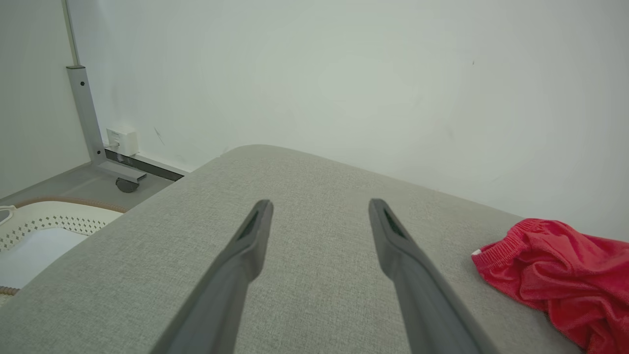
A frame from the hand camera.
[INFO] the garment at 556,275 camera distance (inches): 8
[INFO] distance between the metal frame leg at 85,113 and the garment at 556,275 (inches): 43
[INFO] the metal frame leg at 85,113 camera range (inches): 28
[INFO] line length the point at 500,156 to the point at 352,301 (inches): 23
